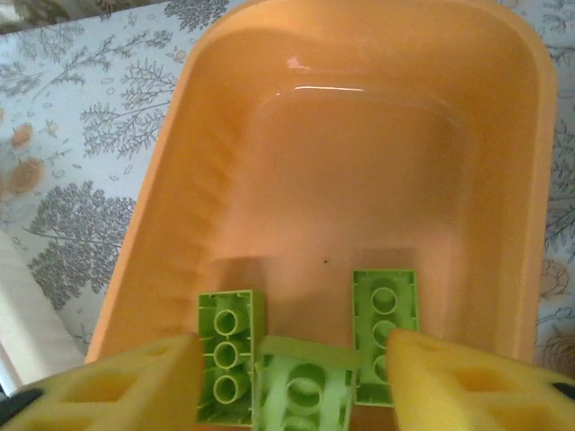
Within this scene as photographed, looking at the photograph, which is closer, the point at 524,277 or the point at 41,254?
the point at 524,277

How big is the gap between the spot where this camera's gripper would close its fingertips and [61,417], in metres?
0.053

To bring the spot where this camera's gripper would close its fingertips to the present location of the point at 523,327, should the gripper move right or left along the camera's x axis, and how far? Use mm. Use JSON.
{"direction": "right", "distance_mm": 76}

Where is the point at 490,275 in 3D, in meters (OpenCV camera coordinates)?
(0.084, 0.025, 0.145)

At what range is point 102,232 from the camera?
24.1cm

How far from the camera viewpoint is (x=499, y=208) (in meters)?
0.150

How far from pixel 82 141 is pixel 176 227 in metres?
0.146

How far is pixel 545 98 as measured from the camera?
0.132m

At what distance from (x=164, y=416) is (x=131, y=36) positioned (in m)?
0.304

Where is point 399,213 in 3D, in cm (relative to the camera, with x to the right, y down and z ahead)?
(6.1, -0.1, 19.5)

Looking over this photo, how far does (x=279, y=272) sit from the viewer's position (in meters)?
0.202

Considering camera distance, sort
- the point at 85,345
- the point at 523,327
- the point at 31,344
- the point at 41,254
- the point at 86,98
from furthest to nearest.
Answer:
1. the point at 86,98
2. the point at 41,254
3. the point at 85,345
4. the point at 31,344
5. the point at 523,327

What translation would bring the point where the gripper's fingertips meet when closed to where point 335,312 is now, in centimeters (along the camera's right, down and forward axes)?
(2.3, 1.7, 9.6)

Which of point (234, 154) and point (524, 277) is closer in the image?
point (524, 277)

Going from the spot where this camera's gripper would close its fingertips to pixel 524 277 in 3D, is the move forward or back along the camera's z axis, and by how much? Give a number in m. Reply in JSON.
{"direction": "forward", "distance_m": 0.025}

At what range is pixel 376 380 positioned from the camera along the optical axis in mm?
165

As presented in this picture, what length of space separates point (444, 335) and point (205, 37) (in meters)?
0.192

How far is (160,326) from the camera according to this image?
0.179m

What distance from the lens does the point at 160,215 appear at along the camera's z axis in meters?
0.169

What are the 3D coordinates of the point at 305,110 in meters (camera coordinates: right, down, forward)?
(0.010, -0.066, 0.223)

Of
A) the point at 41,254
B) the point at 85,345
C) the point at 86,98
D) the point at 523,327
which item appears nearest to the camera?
the point at 523,327

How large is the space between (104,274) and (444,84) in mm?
239

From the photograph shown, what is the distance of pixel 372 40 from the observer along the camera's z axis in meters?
0.183

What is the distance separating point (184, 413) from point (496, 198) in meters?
0.149

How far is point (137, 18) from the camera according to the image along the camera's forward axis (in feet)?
0.939

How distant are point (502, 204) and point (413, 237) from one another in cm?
5.1

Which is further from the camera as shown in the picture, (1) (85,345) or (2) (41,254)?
(2) (41,254)
